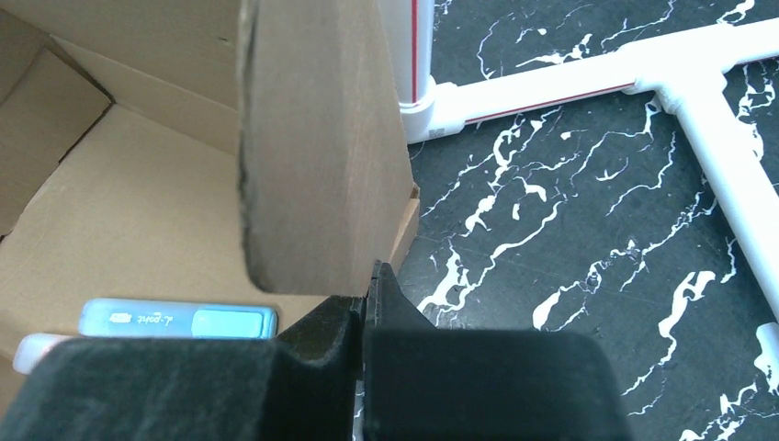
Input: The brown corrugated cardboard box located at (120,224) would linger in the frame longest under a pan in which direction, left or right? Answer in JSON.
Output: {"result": "left"}
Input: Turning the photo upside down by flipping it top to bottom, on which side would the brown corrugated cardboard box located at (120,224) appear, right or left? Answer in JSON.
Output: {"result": "left"}
